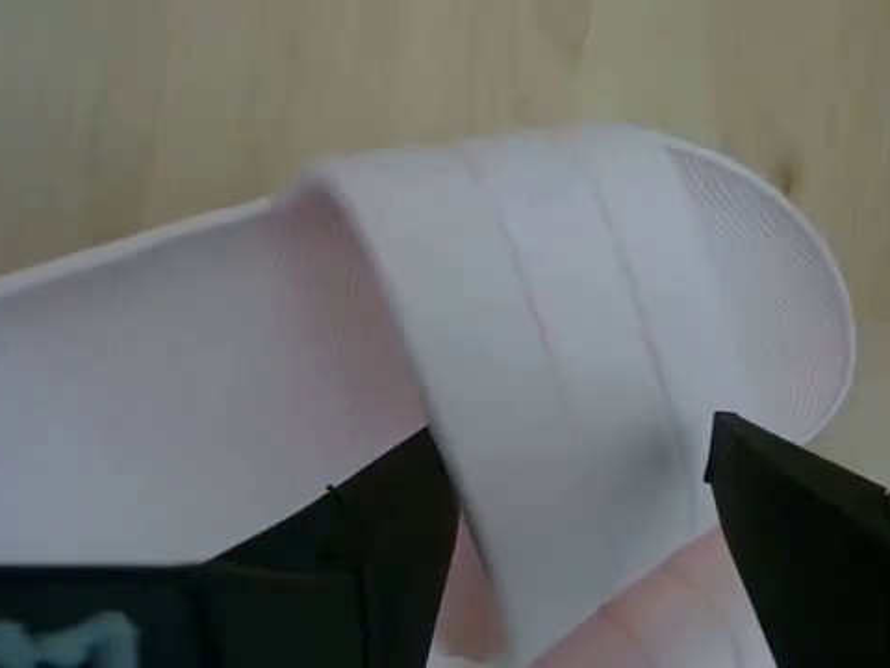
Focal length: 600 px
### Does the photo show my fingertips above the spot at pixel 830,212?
No.

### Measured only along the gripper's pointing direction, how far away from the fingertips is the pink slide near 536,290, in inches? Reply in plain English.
Along where the gripper points, the separation between its tips and the pink slide near 536,290 is 0.3 inches.

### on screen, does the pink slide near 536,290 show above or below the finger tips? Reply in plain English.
In the image, the pink slide near 536,290 is above the finger tips.

